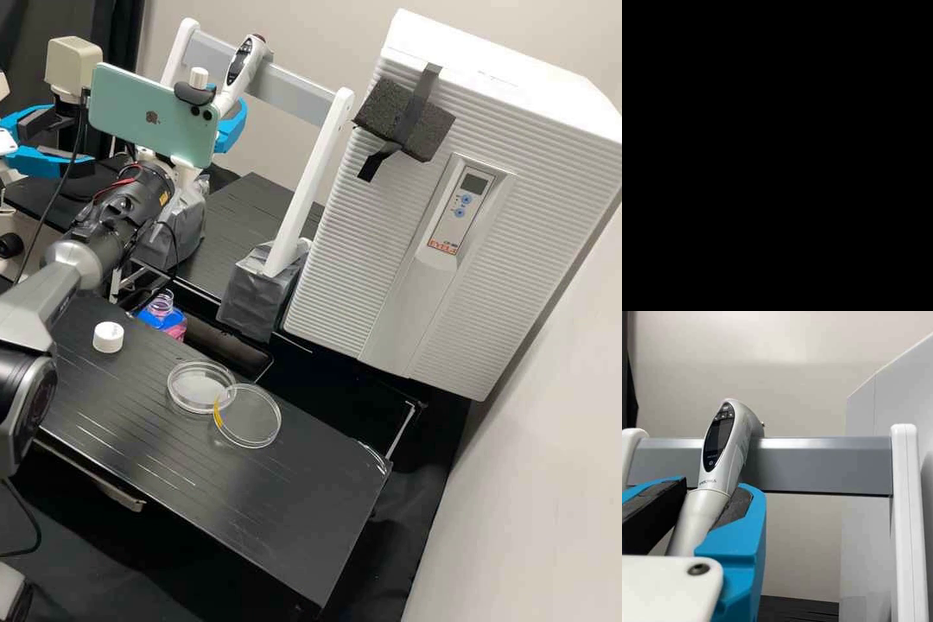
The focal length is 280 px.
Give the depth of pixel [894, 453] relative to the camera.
22.3 centimeters
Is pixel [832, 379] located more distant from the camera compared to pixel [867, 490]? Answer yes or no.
yes
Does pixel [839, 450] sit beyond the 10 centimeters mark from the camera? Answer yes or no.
yes
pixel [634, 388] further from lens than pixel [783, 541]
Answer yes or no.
yes
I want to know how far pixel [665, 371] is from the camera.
108.0 centimeters
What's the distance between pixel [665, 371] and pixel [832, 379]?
61.8 centimeters
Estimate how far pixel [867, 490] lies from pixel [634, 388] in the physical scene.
107.6 centimeters
